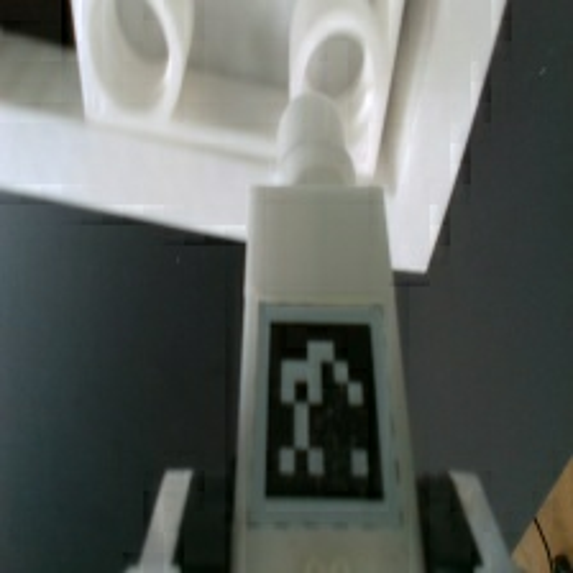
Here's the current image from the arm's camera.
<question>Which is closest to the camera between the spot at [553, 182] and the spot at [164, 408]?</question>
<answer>the spot at [553, 182]</answer>
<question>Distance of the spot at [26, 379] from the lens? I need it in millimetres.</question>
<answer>231 millimetres</answer>
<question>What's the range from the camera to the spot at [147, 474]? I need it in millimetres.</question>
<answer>265 millimetres</answer>
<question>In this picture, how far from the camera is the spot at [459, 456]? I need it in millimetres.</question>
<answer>264 millimetres</answer>
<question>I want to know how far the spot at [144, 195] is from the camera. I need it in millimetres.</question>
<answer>153 millimetres</answer>
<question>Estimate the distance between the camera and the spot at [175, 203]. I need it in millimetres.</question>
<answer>155 millimetres</answer>
